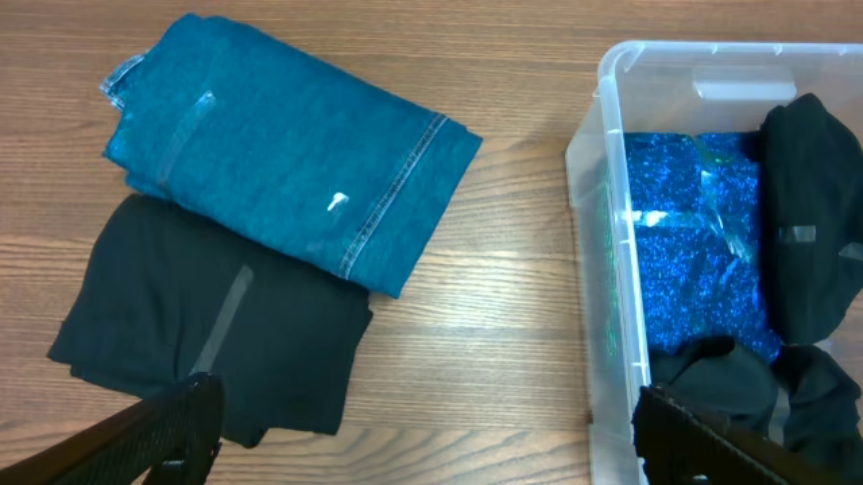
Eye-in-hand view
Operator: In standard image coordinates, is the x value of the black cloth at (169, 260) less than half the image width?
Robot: Yes.
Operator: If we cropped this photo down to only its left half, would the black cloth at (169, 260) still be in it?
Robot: Yes.
